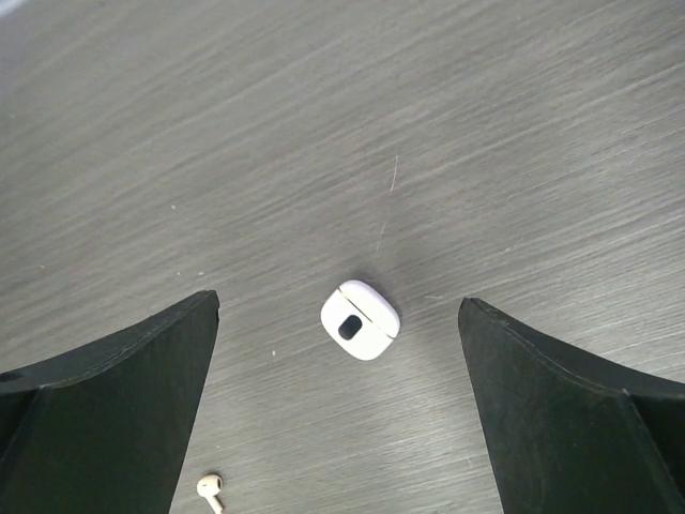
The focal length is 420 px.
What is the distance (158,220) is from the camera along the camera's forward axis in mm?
359

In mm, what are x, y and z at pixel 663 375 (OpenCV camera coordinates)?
(198, 74, 257)

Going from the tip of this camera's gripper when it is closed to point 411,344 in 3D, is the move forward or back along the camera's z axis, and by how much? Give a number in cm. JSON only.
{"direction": "forward", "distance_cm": 14.9}

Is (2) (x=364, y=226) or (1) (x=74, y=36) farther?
(1) (x=74, y=36)

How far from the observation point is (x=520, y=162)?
11.22 inches

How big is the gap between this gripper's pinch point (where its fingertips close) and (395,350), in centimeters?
16.4

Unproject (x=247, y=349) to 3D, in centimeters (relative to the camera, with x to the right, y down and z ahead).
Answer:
(-7.6, 7.4, 33.1)

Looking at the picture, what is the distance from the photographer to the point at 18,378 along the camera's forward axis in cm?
7.2

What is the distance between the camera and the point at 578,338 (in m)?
0.27

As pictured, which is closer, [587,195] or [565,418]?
[565,418]

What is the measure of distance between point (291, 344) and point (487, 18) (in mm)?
278

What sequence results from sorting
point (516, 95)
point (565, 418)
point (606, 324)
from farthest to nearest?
point (516, 95) → point (606, 324) → point (565, 418)

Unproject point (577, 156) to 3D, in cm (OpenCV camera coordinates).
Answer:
(15.5, -6.6, 27.6)

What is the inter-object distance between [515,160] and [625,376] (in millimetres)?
236

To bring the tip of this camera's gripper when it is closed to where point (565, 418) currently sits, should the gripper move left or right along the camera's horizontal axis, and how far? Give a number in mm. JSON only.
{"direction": "right", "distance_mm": 44}

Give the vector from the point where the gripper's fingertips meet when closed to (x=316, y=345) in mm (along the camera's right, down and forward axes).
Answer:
(-18, 49, 167)

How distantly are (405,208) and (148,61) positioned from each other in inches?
10.58

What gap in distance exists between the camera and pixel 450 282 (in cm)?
29.3

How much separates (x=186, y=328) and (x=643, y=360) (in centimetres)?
27.5

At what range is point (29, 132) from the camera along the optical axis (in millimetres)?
404

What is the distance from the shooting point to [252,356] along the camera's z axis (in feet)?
1.08

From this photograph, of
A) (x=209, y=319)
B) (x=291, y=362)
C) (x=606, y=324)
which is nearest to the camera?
(x=209, y=319)

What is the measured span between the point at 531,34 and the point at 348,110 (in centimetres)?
13.7

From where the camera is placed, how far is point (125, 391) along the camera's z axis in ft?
0.29

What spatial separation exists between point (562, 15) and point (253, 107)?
0.771 ft

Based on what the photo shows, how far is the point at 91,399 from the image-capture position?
0.250 feet
